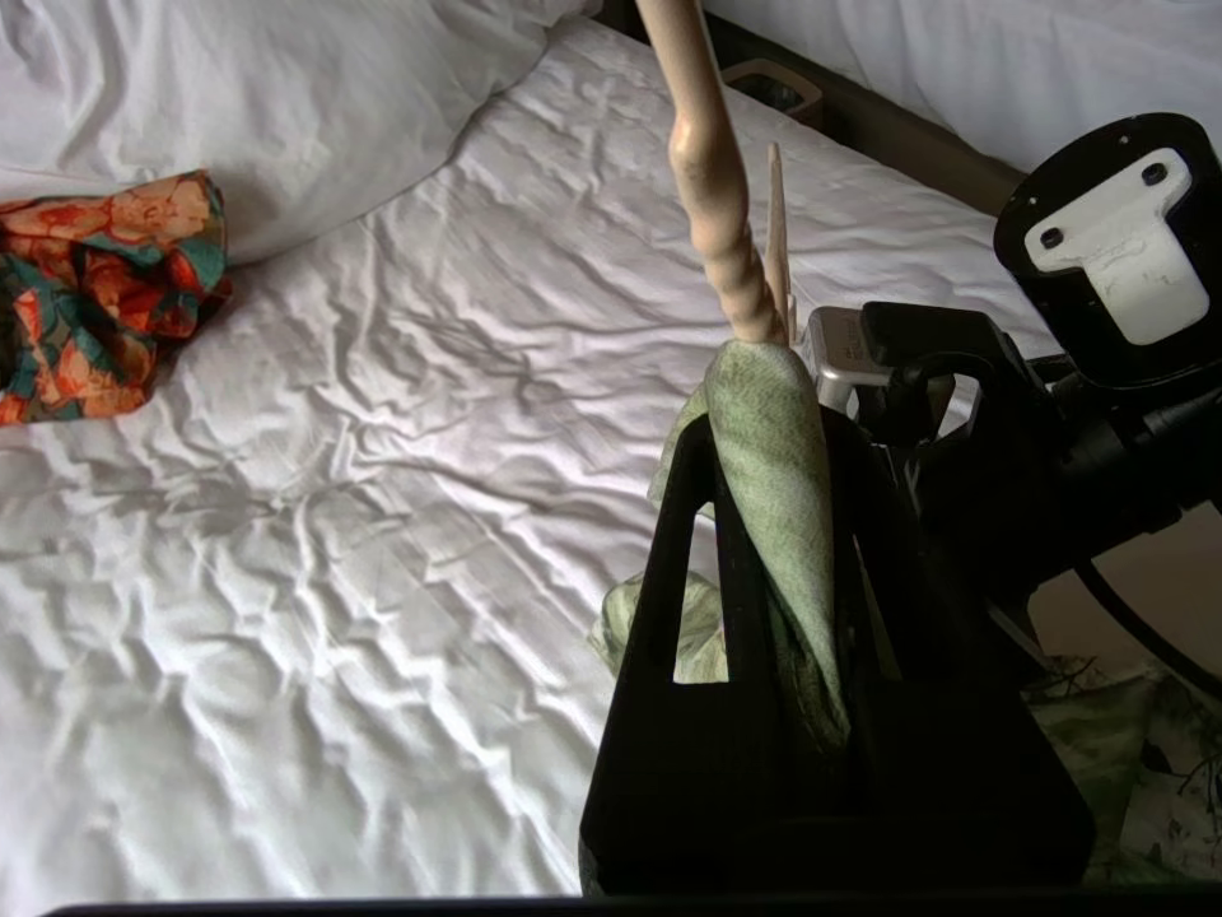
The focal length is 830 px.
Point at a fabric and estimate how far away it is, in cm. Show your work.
Position in the image: (79, 278)
Edge pixels: (38, 200), (61, 419)
Apparent size = sqrt((61 - 38)**2 + (419 - 200)**2) = 220 px
Real size ~ 20.7 cm
Depth = focal length * real size / apparent size = 830 * 20.7 / 220 = 78.1 cm
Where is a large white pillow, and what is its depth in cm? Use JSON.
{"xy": [51, 97], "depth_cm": 76.8}
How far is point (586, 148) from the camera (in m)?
0.955
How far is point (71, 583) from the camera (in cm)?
63.7
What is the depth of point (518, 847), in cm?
49.0
